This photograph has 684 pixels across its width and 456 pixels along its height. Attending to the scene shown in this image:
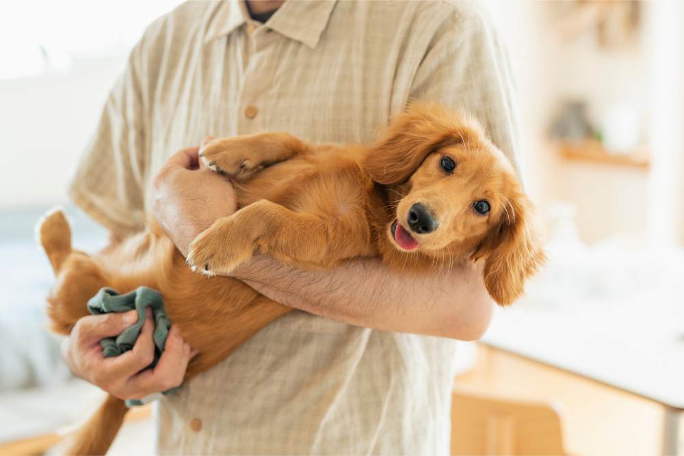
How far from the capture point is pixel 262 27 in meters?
1.28

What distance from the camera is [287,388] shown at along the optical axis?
1172 millimetres

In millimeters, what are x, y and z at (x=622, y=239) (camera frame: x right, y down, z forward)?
(1586, 66, 3045)

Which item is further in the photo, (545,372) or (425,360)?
(545,372)

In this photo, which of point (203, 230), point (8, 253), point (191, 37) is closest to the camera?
point (203, 230)

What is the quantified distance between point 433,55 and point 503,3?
384cm

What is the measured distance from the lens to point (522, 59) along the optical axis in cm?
470

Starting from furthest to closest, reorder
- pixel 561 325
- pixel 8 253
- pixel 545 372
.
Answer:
pixel 545 372 > pixel 8 253 > pixel 561 325

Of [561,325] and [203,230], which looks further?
[561,325]

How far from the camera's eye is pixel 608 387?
196 cm

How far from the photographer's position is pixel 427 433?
4.12 ft

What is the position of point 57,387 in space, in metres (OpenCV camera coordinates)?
(-1.44, 0.81, 2.72)

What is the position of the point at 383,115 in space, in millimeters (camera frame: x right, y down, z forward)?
(93, -254, 1210)

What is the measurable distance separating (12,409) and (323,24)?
98.5 inches

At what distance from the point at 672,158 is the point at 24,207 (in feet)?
16.5

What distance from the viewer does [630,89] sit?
4535mm

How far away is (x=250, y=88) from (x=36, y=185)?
13.4ft

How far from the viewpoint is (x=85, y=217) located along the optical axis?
3.97 metres

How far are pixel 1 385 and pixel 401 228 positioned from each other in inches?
93.6

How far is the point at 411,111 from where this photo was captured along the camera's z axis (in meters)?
1.18

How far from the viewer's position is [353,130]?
1.23m

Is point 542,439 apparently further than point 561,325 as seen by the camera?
No

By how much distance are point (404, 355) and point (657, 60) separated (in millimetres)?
3778
